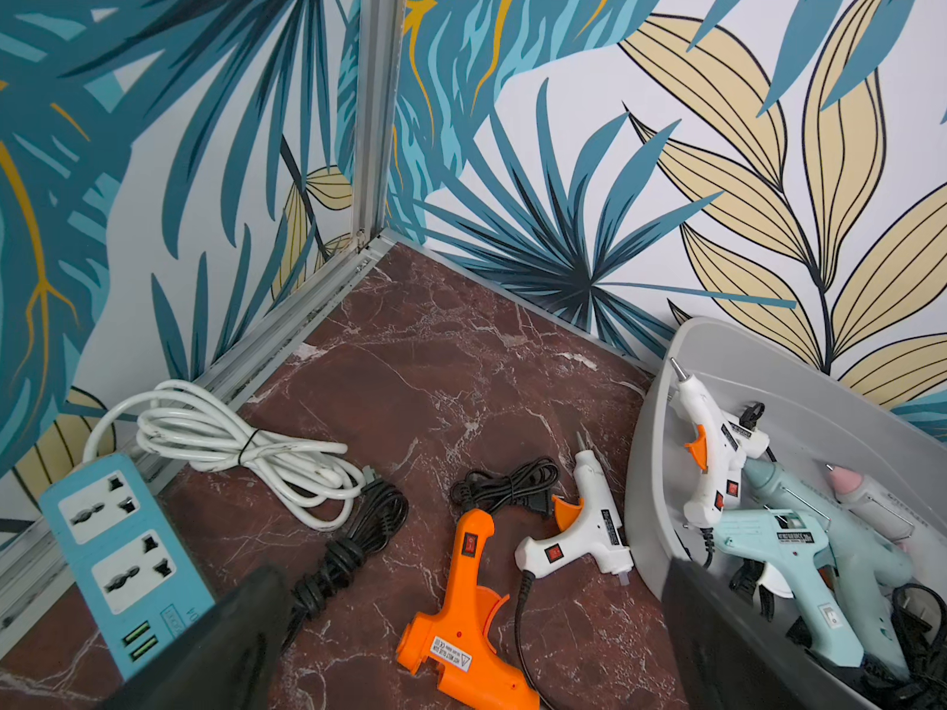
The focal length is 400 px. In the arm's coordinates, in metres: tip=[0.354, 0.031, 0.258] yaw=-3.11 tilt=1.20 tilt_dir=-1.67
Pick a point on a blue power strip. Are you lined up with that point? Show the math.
Blue power strip: at (122, 554)
Where the gripper would land if it went straight down: (359, 670)
Offset right in the picture ~ -0.157 m
Offset up in the picture ~ 0.050 m
Picture right, in the arm's axes = (cos(yaw), sin(yaw)) = (cos(-3.11), sin(-3.11)) = (-1.000, -0.032)
Picture up, in the arm's axes = (-sin(yaw), cos(yaw)) = (0.032, -1.000)
Move = offset right * picture right + offset up * picture up = -0.157 * (-1.000, -0.032) + 0.050 * (0.032, -1.000) = (0.159, -0.045) m
Target = tip + move = (0.354, 0.031) + (0.159, -0.045) = (0.513, -0.014) m
Distance to move = sqrt(0.159**2 + (-0.045)**2) = 0.165 m
Lined up (within 0.02 m)? 0.165 >= 0.02, so no
